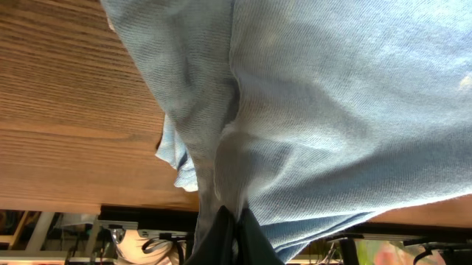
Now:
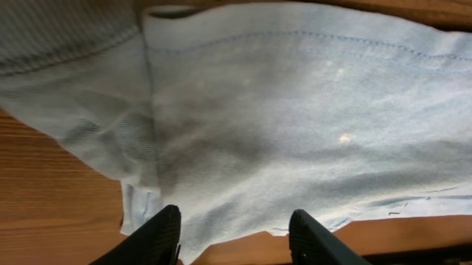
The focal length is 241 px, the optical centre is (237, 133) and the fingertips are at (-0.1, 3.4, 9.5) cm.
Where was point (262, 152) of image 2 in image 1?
[355, 75]
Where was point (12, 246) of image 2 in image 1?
[50, 153]
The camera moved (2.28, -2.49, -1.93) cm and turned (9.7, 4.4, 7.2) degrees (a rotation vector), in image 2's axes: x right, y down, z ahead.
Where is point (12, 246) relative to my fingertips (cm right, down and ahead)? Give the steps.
In image 1: (50, 153)
Lens distortion: small
With the camera's turn undone = (50, 153) rotated by (-9.7, -4.4, -7.2) degrees = (17, 225)
Disparity in y = 225 - 246 = -21 px
Pixels from centre = 225 - 133 = 92 px
Depth = (focal length · move down - pixels from centre · move ahead) / disparity = (241 · (-2.49) - 92 · (-1.93)) / (-21) = (-600.09 - (-177.56)) / (-21) = -422.53 / (-21) = 20.1 cm
Right of the camera ≈ -18.9 cm
Down from the camera ≈ 9.6 cm
Offset = (right, down, depth) - fingertips = (-18.9, 9.6, 20.1) - (-0.1, 3.4, 9.5) = (-18.8, 6.2, 10.6) cm
Between the fingers? no
